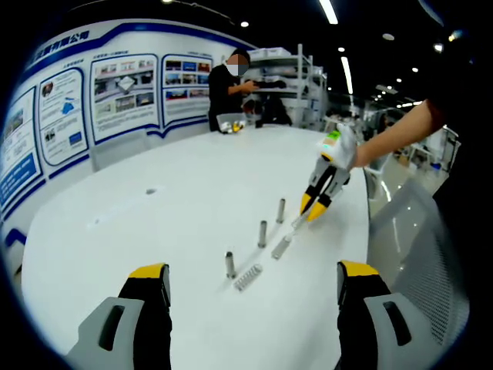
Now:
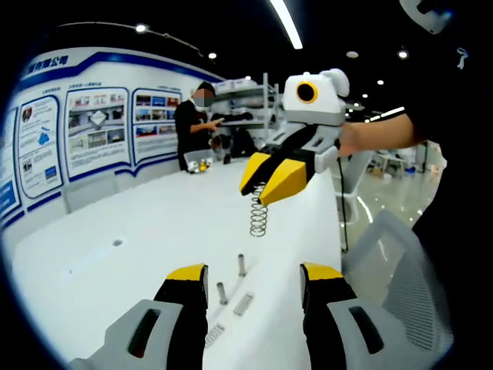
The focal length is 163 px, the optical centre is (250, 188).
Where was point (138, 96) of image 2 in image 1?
[167, 62]
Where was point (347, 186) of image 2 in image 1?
[375, 162]
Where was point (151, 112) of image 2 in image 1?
[181, 76]
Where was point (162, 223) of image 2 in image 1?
[198, 174]
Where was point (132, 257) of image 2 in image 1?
[167, 203]
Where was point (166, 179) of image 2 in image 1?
[199, 138]
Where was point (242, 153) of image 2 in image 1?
[273, 119]
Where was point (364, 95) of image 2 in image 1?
[398, 80]
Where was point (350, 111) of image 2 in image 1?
[383, 93]
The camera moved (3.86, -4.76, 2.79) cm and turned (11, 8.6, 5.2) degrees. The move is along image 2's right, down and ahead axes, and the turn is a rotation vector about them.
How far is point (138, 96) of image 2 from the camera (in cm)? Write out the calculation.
In image 1: (167, 62)
Lens distortion: too large to triangulate
Depth ≈ 162.3 cm
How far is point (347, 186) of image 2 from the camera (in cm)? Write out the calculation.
In image 1: (375, 162)
Lens distortion: too large to triangulate
Depth ≈ 109.8 cm
